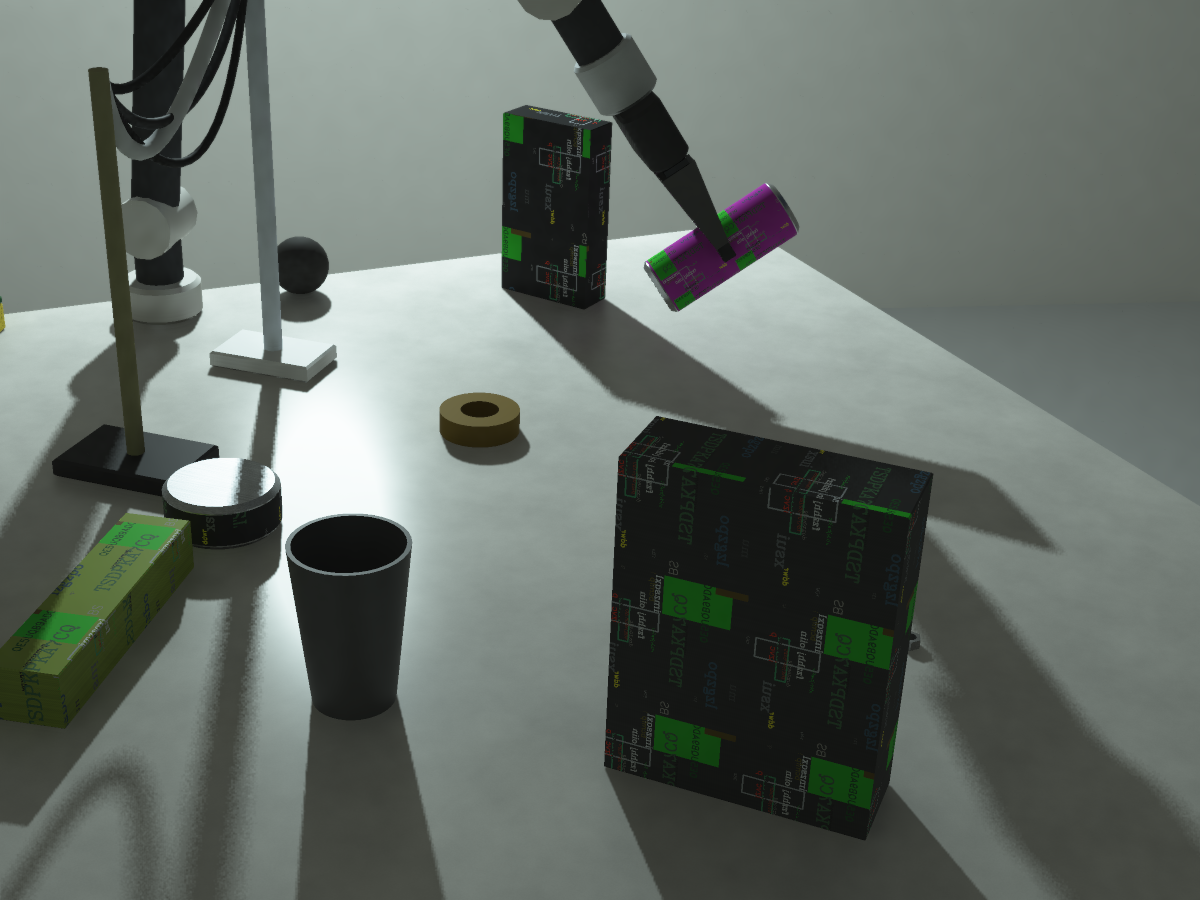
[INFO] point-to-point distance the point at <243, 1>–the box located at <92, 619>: 0.6 metres
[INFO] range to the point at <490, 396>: 1.4 metres
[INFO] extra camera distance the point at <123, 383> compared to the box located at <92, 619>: 0.2 metres
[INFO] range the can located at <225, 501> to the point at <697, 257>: 0.5 metres
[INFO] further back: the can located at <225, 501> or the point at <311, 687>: The can located at <225, 501>
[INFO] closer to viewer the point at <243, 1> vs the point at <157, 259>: The point at <243, 1>
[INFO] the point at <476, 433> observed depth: 1.3 metres
